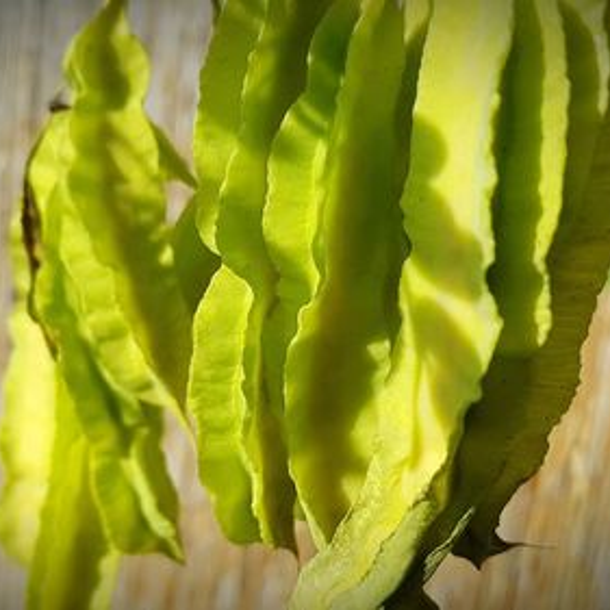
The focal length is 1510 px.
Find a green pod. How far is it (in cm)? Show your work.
Location: (103, 404)
Endpoints: (59, 122), (150, 548)
Apparent size = sqrt((150 - 59)^2 + (548 - 122)^2) = 436 px
True size ≈ 14.0 cm
Distance from the camera = focal length * true size / apparent size = 1510 * 14.0 / 436 = 48.5 cm
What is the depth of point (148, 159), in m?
0.472
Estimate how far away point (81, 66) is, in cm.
46.9
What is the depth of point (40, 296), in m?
0.476
